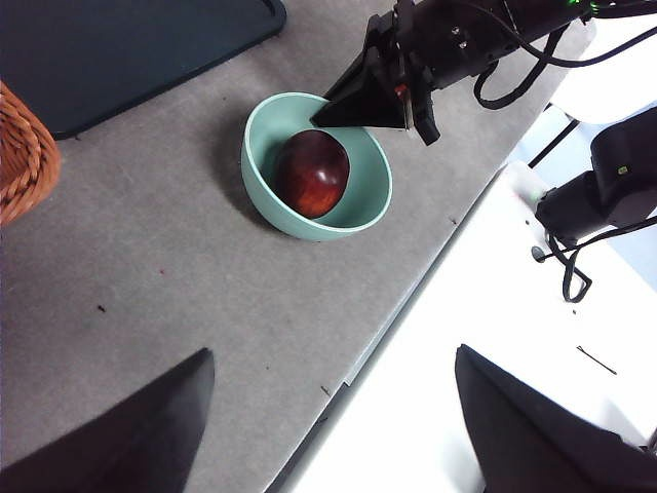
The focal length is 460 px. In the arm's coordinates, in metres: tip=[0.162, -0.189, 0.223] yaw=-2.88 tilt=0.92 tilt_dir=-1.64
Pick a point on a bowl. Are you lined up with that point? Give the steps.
Bowl: pixel (361, 211)
Going straight down, the gripper lands at: (207, 441)
Offset right in the image ≈ 0.092 m
Offset up in the image ≈ 0.170 m
Image right, in the arm's axes = (cos(yaw), sin(yaw)) = (cos(-2.88), sin(-2.88)) = (-0.966, -0.259)
Image up, in the arm's axes = (-sin(yaw), cos(yaw)) = (0.259, -0.966)
Move = offset right * image right + offset up * image up = 0.092 * (-0.966, -0.259) + 0.170 * (0.259, -0.966) = (-0.045, -0.188) m
New position = tip + move = (0.162, -0.189) + (-0.045, -0.188) = (0.117, -0.377) m
Distance to move = sqrt((-0.045)^2 + (-0.188)^2) = 0.193 m
Lined up (within 0.02 m)? 0.193 >= 0.02, so no
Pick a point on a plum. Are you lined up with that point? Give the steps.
Plum: pixel (310, 171)
Going straight down, the gripper lands at: (207, 441)
Offset right in the image ≈ 0.038 m
Offset up in the image ≈ 0.172 m
Image right, in the arm's axes = (cos(yaw), sin(yaw)) = (cos(-2.88), sin(-2.88)) = (-0.966, -0.259)
Image up, in the arm's axes = (-sin(yaw), cos(yaw)) = (0.259, -0.966)
Move = offset right * image right + offset up * image up = 0.038 * (-0.966, -0.259) + 0.172 * (0.259, -0.966) = (0.008, -0.176) m
New position = tip + move = (0.162, -0.189) + (0.008, -0.176) = (0.170, -0.365) m
Distance to move = sqrt(0.008^2 + (-0.176)^2) = 0.176 m
Lined up (within 0.02 m)? 0.176 >= 0.02, so no
